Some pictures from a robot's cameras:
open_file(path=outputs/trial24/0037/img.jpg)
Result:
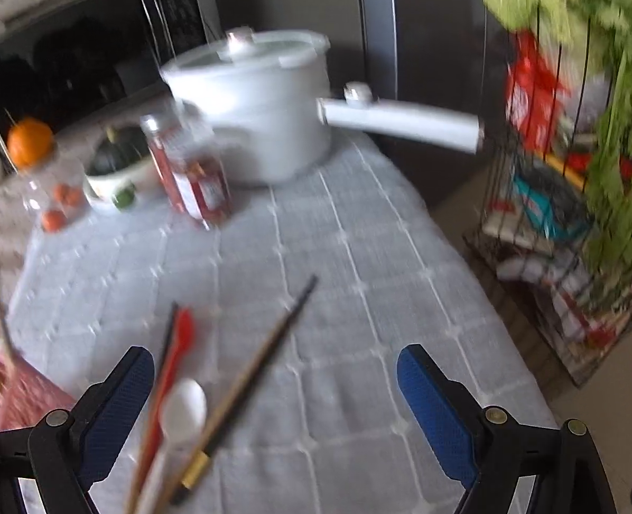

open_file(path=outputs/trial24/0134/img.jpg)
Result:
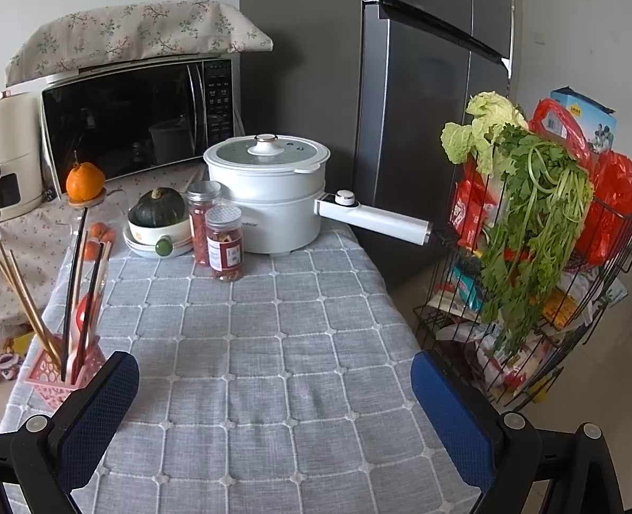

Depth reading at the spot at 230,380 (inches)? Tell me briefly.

Close to 14.8 inches.

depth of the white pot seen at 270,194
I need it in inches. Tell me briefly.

Its depth is about 20.6 inches.

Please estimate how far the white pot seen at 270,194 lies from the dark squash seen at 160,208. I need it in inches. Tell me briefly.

Around 8.4 inches, point to point.

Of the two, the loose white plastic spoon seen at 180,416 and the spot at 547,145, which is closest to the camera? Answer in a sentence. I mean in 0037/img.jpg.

The loose white plastic spoon seen at 180,416 is in front.

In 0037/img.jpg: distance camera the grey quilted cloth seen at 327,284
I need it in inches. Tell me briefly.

Roughly 12.6 inches.

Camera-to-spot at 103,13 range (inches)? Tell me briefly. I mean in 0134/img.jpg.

15.8 inches from the camera.

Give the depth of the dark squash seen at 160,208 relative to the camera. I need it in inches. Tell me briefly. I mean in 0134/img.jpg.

It's roughly 21.6 inches from the lens.

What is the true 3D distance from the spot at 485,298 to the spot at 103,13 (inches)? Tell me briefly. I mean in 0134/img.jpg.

Somewhere around 34.4 inches.

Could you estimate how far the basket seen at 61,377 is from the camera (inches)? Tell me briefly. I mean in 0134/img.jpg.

I'd say 10.0 inches.

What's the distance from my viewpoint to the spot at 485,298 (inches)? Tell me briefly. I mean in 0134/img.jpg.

Approximately 18.7 inches.

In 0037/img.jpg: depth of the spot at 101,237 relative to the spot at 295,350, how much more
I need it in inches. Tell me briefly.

About 4.7 inches further away.

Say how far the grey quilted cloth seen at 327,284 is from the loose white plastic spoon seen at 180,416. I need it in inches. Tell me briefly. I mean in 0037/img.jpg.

~7.3 inches

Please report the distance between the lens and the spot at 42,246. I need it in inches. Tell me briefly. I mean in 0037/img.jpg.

15.4 inches from the camera.

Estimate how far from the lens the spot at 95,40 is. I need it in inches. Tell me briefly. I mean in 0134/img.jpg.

Estimated at 16.5 inches.

